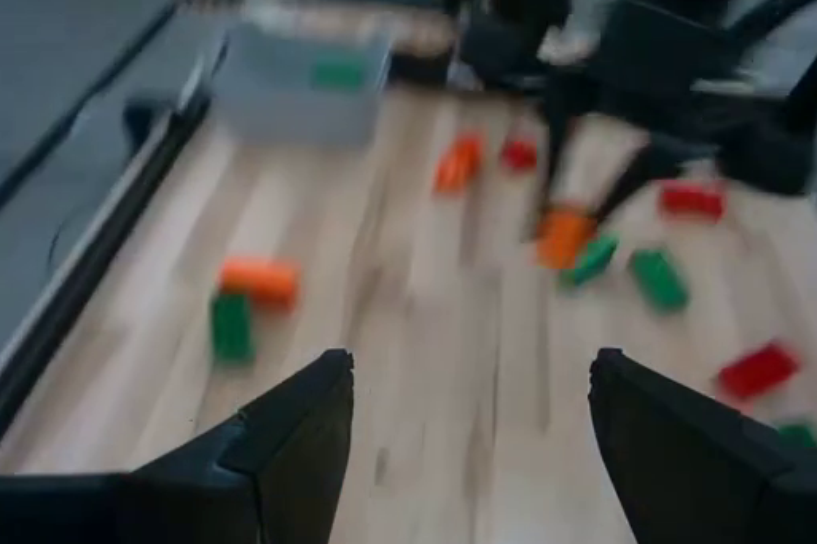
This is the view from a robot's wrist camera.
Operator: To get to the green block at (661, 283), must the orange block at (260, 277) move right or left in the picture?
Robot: right
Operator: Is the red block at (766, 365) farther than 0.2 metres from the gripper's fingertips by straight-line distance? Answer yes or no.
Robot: yes
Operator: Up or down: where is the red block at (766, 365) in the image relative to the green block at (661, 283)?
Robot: down
